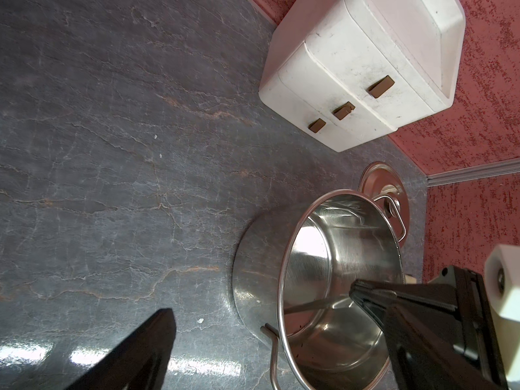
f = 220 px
* **required lateral move for the pot located at (309, 248):** right
* **forward TCP travel left to the pot located at (309, 248):** 32.2 centimetres
